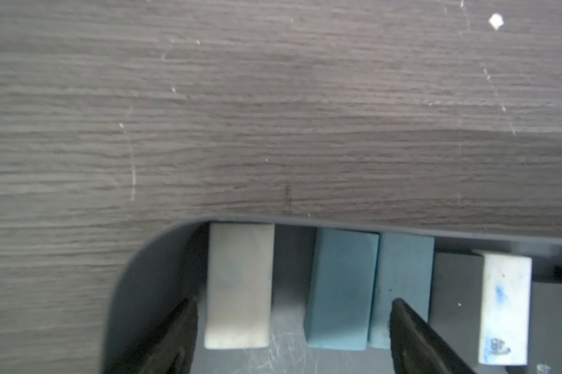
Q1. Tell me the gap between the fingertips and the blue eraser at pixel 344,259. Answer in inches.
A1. Roughly 1.0 in

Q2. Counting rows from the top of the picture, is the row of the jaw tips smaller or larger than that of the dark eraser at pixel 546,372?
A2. Smaller

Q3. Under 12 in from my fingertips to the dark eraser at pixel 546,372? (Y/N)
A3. Y

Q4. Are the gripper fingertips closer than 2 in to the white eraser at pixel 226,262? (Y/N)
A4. Y

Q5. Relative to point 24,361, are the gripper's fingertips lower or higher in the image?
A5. Higher

